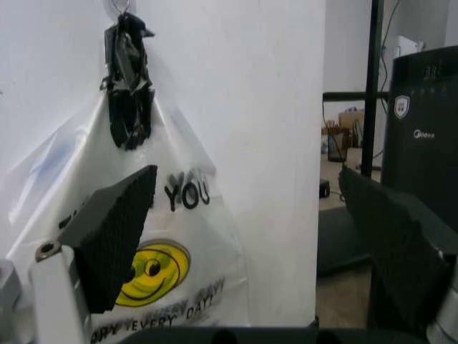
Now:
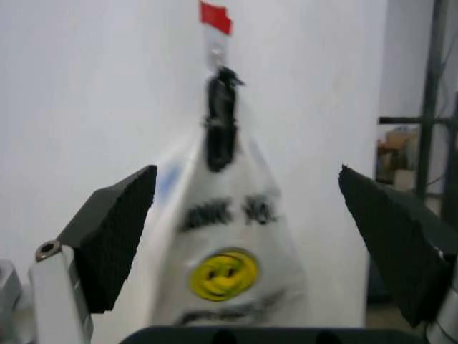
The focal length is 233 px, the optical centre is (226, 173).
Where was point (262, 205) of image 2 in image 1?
[188, 184]
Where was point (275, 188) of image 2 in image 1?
[208, 165]
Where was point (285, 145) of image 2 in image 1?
[220, 116]
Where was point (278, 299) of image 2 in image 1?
[215, 292]
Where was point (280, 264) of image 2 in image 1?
[216, 252]
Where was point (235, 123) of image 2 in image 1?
[151, 88]
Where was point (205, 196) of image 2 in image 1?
[116, 179]
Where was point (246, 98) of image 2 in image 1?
[166, 58]
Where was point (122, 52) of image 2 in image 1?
out of view
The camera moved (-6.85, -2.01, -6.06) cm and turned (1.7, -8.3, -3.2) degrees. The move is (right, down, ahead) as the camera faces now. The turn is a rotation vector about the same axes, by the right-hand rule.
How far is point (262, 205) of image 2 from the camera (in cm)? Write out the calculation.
Match in image 1: (188, 184)
Lens distortion: small, but non-square pixels can throw off triangulation
Depth ≈ 40.8 cm
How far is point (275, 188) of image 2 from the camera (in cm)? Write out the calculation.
Match in image 1: (208, 165)
Lens distortion: small
With the camera's turn undone = (208, 165) rotated by (-1.7, 8.3, 3.2) degrees = (242, 172)
Shift in x = 242 - 275 = -33 px
Pixels from centre = 242 - 226 = 16 px
Depth = (focal length · move right - pixels from centre · move ahead) / shift = (233 · (-6.85) - 16 · (-6.06)) / (-33) = (-1596.05 - (-96.96)) / (-33) = -1499.09 / (-33) = 45.4 cm
